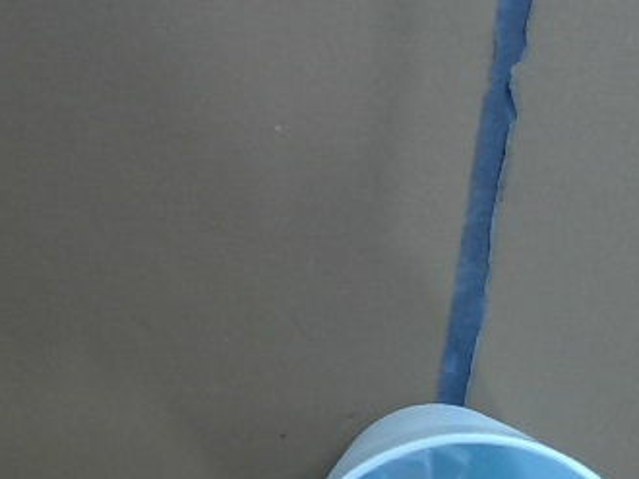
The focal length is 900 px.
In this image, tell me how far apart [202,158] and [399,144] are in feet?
0.176

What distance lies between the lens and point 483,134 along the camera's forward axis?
0.802 feet

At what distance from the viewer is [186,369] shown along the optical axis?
249mm

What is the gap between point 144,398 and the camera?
0.250m

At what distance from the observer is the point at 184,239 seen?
24.9 cm

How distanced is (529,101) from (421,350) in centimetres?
7.4

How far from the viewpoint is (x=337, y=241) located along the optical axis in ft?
0.809

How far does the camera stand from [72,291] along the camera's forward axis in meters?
0.250

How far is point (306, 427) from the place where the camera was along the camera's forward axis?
24.8cm

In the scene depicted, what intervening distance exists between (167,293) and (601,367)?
121 mm

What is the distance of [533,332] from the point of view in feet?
0.803

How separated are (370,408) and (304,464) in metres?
0.024

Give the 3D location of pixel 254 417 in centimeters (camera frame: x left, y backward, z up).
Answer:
(1.8, -24.8, -4.9)

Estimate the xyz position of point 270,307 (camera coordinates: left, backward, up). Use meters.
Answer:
(0.013, -0.248, -0.019)

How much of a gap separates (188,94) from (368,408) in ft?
0.324

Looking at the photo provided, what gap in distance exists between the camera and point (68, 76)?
24.9 cm

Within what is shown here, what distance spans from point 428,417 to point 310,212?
6.9 centimetres

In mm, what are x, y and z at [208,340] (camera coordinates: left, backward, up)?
(31, -249, -28)
